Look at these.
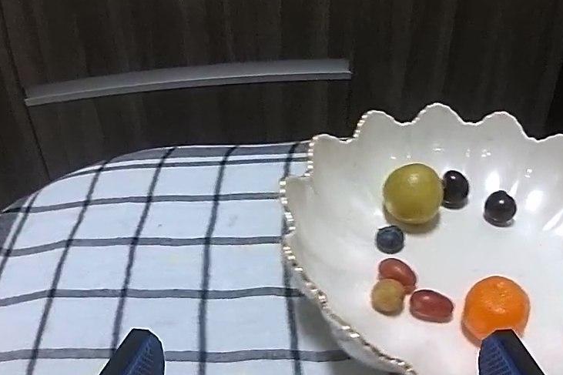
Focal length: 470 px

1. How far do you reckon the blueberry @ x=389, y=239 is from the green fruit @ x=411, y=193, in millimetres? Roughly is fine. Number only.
40
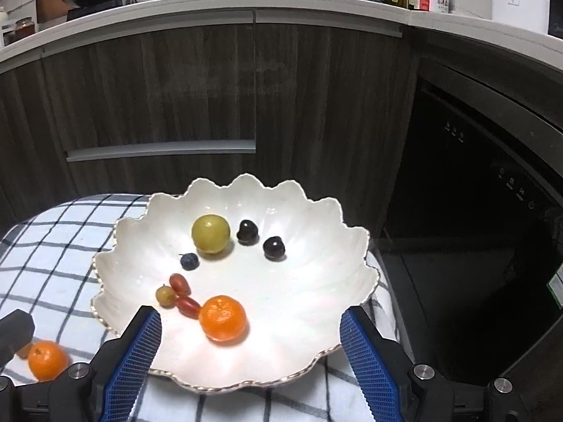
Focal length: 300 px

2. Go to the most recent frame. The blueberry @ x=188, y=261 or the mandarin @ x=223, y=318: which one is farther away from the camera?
blueberry
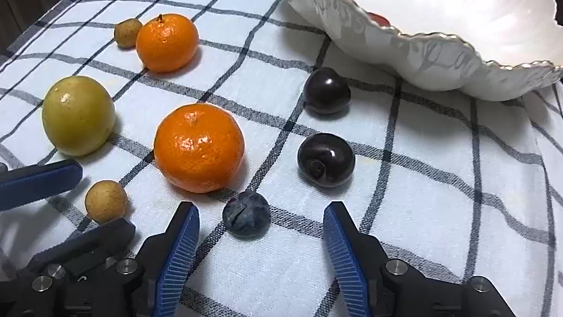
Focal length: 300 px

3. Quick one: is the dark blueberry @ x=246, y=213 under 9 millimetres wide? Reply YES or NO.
NO
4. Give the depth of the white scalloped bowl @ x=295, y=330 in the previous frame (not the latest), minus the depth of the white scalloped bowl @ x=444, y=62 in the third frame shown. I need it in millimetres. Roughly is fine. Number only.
158
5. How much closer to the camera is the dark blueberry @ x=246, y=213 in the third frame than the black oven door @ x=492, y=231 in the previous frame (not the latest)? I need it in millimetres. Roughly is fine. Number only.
255
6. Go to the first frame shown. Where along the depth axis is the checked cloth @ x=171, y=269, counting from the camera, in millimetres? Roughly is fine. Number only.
345
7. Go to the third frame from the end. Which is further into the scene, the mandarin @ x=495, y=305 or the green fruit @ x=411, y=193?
green fruit
